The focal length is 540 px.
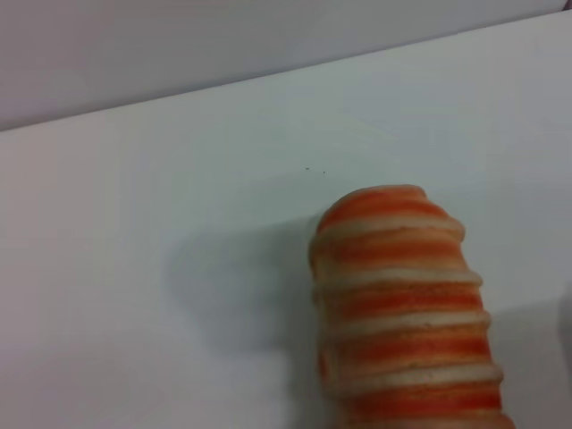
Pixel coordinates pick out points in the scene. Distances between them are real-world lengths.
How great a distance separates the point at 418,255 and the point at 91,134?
17.7 centimetres

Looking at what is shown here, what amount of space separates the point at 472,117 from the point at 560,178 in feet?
0.168

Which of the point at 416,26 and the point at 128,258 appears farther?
the point at 416,26

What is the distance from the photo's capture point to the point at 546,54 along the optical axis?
11.77 inches

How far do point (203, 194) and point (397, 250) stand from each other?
0.110m

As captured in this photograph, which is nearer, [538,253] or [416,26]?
[538,253]

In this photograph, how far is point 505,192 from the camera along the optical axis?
259 mm

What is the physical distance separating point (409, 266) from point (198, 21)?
14.7cm

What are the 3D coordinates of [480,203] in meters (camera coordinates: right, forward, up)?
(0.094, 0.257, 0.006)

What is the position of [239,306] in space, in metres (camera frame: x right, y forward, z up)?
(-0.018, 0.235, -0.039)

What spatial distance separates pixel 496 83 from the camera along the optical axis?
29.0cm

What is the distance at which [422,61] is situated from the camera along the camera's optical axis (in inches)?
11.71

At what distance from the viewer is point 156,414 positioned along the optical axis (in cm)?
21.4

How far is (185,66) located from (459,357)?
18.6 centimetres

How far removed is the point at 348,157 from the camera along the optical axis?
0.884 ft

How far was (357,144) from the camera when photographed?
0.273 metres

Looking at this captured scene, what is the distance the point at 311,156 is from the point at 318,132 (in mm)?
15

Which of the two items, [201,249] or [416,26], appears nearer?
[201,249]

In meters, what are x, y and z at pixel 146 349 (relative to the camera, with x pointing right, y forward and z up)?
(-0.055, 0.226, -0.055)

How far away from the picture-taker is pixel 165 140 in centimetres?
27.5

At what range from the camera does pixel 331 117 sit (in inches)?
11.05
